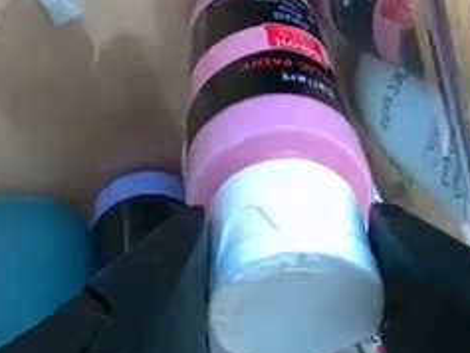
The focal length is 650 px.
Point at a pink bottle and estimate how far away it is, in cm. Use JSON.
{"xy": [276, 161], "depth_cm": 9.9}
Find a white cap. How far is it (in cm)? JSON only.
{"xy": [298, 294], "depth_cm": 8.8}
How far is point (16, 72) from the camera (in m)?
0.17
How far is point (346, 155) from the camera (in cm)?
10.4
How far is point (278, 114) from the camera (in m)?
0.11
